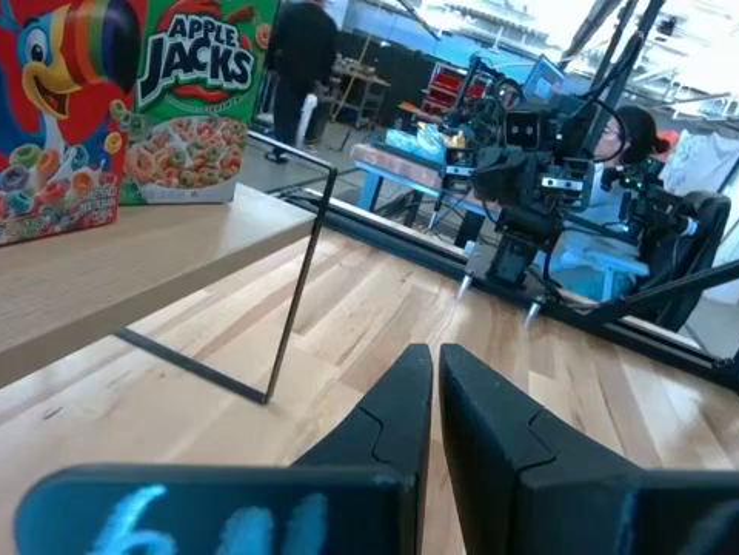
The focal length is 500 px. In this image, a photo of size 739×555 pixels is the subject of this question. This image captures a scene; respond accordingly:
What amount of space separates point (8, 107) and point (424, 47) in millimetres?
4615

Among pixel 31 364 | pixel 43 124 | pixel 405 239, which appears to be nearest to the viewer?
pixel 31 364

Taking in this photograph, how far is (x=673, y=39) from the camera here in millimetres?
4162

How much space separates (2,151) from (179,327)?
0.283 m

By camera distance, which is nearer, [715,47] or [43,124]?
[43,124]

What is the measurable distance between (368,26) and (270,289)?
4.409 metres

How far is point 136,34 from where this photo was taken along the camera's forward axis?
0.593 feet

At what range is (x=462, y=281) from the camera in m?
0.761

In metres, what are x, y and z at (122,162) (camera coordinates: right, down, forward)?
(-0.097, -0.045, 0.200)

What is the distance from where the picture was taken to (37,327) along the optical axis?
14.0cm

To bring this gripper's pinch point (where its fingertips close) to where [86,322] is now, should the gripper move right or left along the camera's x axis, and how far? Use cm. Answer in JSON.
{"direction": "left", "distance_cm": 10.0}

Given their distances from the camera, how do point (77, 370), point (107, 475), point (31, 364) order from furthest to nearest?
point (77, 370), point (31, 364), point (107, 475)

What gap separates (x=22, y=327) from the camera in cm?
13.7

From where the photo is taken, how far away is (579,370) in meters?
0.593

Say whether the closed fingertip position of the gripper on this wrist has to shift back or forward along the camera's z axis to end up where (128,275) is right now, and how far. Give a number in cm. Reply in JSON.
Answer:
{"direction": "forward", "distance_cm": 7.0}

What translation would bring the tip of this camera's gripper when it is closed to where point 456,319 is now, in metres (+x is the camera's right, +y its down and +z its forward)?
(0.095, 0.033, 0.515)

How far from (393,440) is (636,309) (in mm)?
750

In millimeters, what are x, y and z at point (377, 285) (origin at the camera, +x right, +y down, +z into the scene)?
(12, 11, 641)

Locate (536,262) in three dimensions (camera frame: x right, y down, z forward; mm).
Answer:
(296, -26, 867)

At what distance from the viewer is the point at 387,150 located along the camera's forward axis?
1.933 m

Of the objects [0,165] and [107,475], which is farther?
[0,165]

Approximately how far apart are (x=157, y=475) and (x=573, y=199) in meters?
0.562

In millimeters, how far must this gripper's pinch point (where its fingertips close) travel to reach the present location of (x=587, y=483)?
65

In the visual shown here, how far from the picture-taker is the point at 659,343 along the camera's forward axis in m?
0.726

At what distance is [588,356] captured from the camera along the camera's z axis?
2.112 feet

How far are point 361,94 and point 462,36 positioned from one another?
39.82 inches

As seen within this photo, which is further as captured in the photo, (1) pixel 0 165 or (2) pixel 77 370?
(2) pixel 77 370
